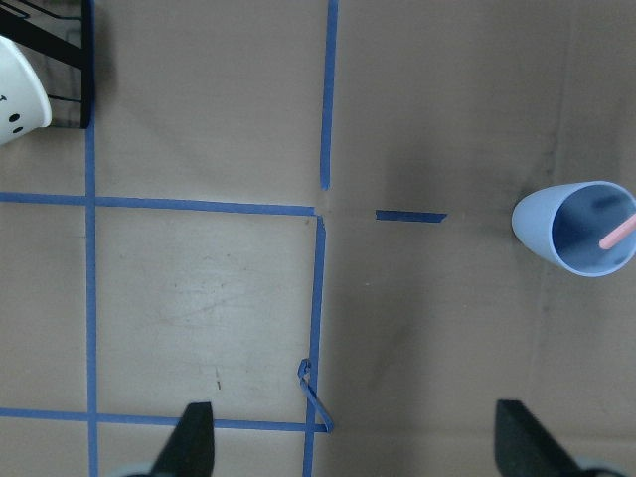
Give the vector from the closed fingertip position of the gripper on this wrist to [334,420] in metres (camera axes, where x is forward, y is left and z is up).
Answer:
(0.345, -0.001, -0.143)

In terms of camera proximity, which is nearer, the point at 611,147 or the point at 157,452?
the point at 611,147

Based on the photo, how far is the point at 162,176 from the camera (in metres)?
0.470

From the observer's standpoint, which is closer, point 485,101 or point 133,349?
point 485,101

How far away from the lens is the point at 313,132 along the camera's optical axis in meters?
0.465

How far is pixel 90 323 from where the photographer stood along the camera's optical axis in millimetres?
489

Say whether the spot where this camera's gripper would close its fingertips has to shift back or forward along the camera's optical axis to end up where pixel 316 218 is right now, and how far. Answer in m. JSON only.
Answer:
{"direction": "forward", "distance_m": 0.316}

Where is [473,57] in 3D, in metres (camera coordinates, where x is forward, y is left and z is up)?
(0.455, -0.150, 0.179)

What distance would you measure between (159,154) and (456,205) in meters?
0.308

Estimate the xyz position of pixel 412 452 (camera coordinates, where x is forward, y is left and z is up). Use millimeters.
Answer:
(510, -101, -239)

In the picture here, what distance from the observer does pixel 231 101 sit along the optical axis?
461 millimetres

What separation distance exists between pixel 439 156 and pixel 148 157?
11.66 inches

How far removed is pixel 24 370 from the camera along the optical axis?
0.496 m

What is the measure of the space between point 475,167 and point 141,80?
0.347 m

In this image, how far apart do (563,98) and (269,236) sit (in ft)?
1.077

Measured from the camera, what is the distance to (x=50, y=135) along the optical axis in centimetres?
46.3

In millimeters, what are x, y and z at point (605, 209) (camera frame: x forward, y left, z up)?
(407, -251, 25)

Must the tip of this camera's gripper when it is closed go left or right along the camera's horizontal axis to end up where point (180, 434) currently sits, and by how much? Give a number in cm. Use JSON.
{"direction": "left", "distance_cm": 5.0}

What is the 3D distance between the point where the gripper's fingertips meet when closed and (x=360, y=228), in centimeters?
32.6

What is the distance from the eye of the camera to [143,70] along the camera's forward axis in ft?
1.497

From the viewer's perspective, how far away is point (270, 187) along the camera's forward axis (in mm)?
472

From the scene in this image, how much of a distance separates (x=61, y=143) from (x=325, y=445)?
42.4 cm

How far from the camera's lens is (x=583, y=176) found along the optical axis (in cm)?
47.1

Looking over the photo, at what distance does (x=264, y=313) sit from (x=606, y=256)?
32.7 centimetres
